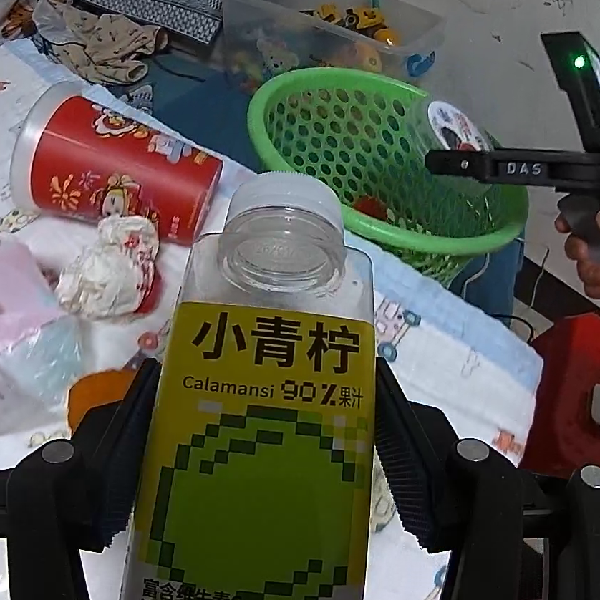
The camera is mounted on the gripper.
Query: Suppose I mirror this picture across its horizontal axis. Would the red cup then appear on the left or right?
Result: Left
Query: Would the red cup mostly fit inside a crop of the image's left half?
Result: Yes
